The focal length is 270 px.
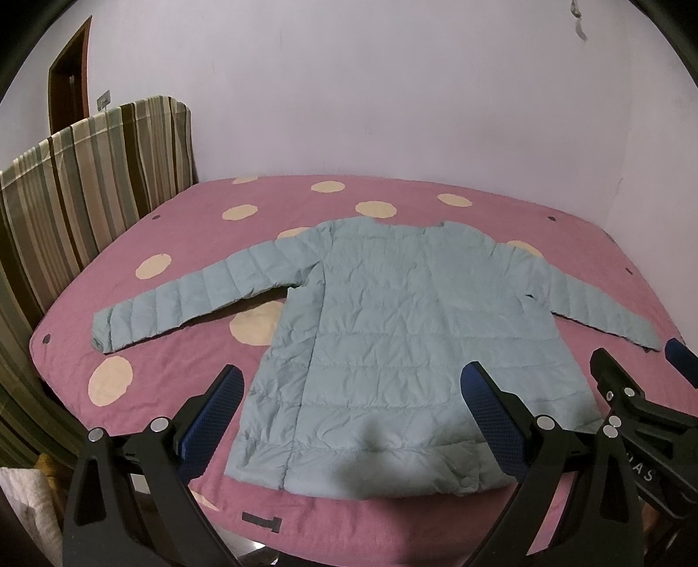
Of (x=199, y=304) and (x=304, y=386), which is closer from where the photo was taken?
(x=304, y=386)

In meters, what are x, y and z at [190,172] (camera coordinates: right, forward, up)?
(-0.607, 0.849, 0.429)

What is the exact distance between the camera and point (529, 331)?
311mm

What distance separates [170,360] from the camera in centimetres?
29.1

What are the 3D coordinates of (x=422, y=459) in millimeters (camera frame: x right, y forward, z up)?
(64, 196, -154)

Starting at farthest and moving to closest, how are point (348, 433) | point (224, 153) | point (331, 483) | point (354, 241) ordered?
point (224, 153), point (354, 241), point (348, 433), point (331, 483)

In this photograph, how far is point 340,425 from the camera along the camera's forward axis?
8.96 inches

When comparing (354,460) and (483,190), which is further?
(483,190)

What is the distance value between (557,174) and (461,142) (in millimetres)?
389

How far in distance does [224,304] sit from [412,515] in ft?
1.135

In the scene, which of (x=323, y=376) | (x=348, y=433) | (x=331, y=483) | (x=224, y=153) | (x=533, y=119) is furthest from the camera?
(x=224, y=153)

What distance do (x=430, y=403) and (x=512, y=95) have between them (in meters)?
0.867

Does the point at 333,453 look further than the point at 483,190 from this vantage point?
No

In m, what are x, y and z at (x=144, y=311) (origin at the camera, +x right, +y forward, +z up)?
(-0.327, 0.342, -0.043)

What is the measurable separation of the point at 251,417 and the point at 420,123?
32.52 inches

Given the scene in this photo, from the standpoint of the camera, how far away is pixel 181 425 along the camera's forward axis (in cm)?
6.4

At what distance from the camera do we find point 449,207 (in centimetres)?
67.7

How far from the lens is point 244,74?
623mm

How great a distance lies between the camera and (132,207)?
638mm

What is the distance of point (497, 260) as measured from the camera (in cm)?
44.6

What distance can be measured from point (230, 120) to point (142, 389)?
84.9cm

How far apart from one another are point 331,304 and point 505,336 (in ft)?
0.780

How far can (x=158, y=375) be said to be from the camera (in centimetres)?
27.0
